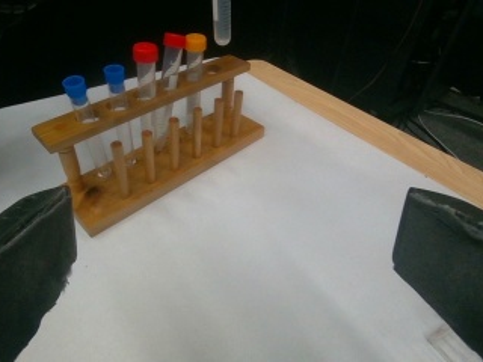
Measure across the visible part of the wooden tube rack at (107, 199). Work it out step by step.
Physical size ≈ 10.4 cm
Opposite edges: (135, 87), (183, 181)
Size in pixels = √((183 − 135)² + (181 − 87)²) = 106 px
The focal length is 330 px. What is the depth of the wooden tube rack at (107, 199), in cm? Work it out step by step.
Depth = focal length × physical size ÷ size in pixels = 330 × 10.4 ÷ 106 = 32.4 cm
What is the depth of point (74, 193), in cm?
31.2
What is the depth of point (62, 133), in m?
0.262
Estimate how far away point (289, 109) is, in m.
0.465
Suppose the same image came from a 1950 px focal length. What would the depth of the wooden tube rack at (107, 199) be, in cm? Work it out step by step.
Depth = focal length × physical size ÷ size in pixels = 1950 × 10.4 ÷ 106 = 191.3 cm
